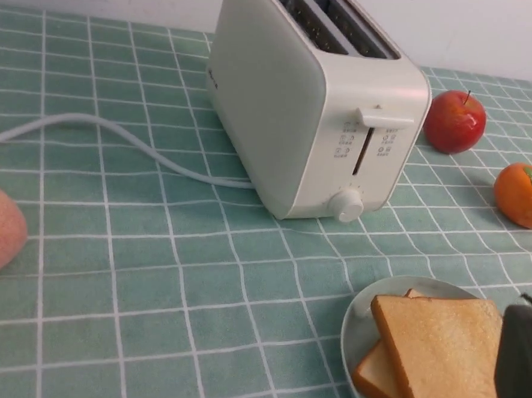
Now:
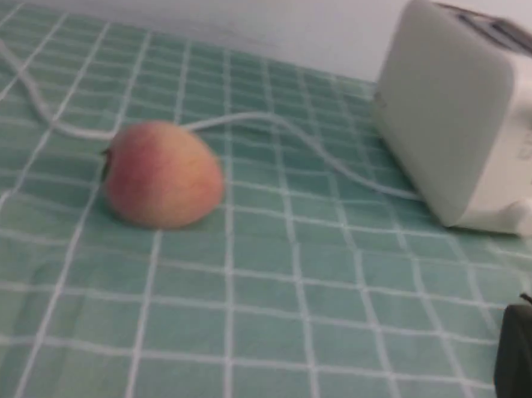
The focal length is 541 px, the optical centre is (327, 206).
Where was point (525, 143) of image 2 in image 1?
[340, 143]
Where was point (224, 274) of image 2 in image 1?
[34, 325]
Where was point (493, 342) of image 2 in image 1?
[310, 340]
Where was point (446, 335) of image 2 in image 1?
[264, 343]
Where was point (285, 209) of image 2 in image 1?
[106, 227]
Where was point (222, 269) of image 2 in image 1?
[31, 319]
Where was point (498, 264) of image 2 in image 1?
[324, 251]
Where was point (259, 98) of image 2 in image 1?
[82, 78]
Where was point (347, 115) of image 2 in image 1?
[182, 87]
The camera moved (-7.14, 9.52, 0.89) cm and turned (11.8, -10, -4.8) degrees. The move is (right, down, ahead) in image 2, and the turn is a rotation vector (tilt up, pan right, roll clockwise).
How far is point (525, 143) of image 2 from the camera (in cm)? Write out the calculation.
In image 1: (340, 143)
Lens distortion: small
Corrected for the turn = (340, 143) rotated by (-11.8, 10, 4.8) degrees = (437, 260)
Disparity in y = 260 - 143 = 117 px
Pixels from centre = 260 - 206 = 54 px
Depth = (focal length * move down - pixels from centre * move ahead) / disparity = (541 * 9.52 - 54 * 0.89) / 117 = (5150.32 - 48.06) / 117 = 5102.26 / 117 = 43.6 cm
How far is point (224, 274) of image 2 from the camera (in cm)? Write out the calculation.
In image 1: (34, 325)
Lens distortion: small
Corrected for the turn = (34, 325) rotated by (-11.8, 10, 4.8) degrees = (120, 413)
Disparity in y = 413 - 274 = 139 px
Pixels from centre = 413 - 206 = 207 px
Depth = (focal length * move down - pixels from centre * move ahead) / disparity = (541 * 9.52 - 207 * 0.89) / 139 = (5150.32 - 184.23) / 139 = 4966.09 / 139 = 35.7 cm
